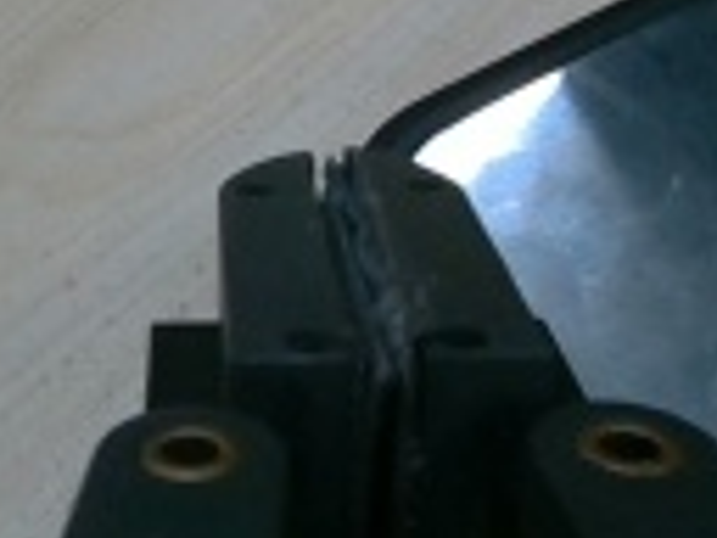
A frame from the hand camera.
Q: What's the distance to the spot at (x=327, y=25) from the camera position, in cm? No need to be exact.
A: 24 centimeters.
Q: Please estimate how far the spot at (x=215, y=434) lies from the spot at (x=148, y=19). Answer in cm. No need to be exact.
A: 17 centimeters.
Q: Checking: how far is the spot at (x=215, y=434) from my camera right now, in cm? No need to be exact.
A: 8 centimeters.
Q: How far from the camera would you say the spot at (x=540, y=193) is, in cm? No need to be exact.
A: 23 centimeters.
